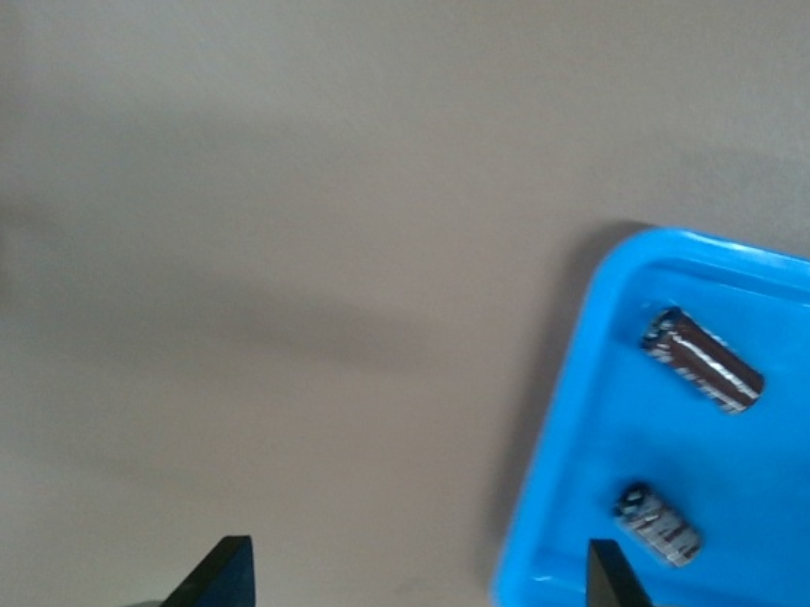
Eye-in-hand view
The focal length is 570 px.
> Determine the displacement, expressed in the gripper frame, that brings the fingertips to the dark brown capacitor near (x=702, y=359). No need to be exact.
It's 14 cm right, 5 cm up and 13 cm forward.
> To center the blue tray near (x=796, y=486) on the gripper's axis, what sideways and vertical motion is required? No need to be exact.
The in-plane displacement from the gripper axis to the blue tray near (x=796, y=486) amounts to 21 cm right and 3 cm down.
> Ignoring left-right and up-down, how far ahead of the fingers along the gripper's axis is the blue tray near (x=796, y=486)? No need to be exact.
The blue tray near (x=796, y=486): 17 cm.
